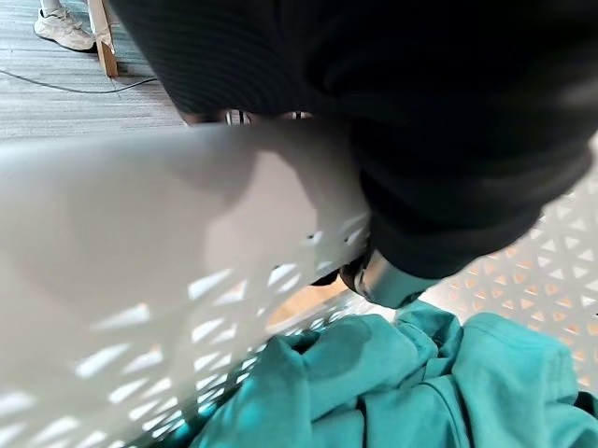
| distance from camera to the spot at (288,126) (millimetres) | 65 |
| the spot at (430,417) camera depth (millimetres) | 124 |
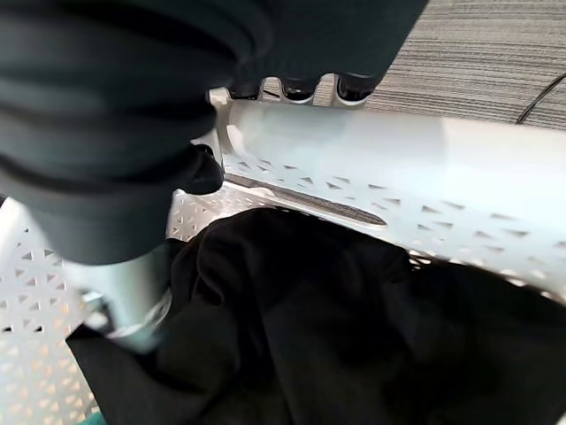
| distance from camera to the spot at (495,214) (millimetres) | 76 |
| the spot at (64,46) camera depth (millimetres) | 39 |
